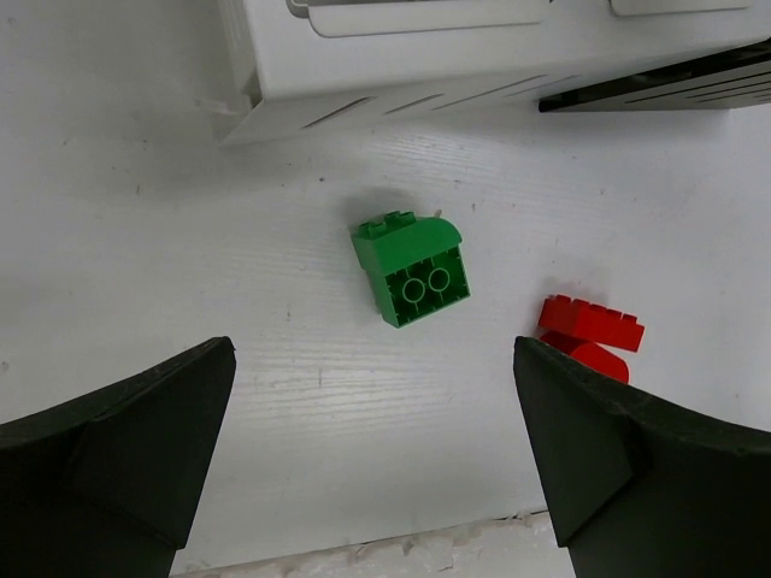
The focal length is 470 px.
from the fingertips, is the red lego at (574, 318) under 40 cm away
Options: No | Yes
Yes
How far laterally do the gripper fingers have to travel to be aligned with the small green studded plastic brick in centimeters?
Right by 1.6 cm
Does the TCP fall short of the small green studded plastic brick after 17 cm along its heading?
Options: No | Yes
No
